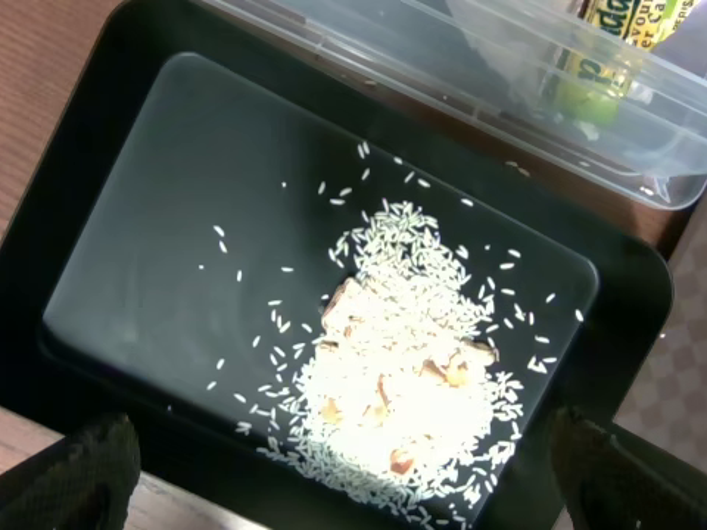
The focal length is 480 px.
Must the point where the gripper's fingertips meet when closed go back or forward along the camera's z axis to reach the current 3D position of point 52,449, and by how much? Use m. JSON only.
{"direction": "back", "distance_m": 0.022}

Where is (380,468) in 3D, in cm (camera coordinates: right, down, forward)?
(1.4, 10.5, 24.7)

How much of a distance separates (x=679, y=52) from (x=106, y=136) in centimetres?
28.5

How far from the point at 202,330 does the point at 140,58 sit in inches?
5.13

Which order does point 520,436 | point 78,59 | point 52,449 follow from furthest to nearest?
point 520,436, point 78,59, point 52,449

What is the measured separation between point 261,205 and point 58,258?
0.330 ft

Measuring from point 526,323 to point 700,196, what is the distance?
0.362 feet

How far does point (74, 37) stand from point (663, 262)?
292mm

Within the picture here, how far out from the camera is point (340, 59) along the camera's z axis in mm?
229

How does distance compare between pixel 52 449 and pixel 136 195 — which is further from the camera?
pixel 136 195

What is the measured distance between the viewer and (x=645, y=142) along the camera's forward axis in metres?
0.206

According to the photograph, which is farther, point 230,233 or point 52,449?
point 230,233

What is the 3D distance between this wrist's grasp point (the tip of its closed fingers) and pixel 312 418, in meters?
0.154

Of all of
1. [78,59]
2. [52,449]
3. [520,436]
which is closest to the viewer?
[52,449]

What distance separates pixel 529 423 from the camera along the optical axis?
252 mm

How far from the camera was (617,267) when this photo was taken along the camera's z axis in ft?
0.776

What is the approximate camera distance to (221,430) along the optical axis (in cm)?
24.0

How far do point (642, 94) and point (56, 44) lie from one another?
9.93 inches

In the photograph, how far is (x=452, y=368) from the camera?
0.804 ft

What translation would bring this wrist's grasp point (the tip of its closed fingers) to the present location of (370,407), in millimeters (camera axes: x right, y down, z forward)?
(12, 38, 148)

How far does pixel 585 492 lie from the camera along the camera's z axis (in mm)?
85

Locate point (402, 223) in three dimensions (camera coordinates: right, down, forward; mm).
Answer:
(24, -21, 239)

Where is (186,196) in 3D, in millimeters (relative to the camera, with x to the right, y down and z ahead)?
(-82, -33, 231)

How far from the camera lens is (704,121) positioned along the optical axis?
156 millimetres

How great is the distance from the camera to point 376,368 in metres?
0.242

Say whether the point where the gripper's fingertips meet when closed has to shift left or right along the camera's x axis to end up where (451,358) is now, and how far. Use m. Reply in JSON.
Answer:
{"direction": "right", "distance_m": 0.053}
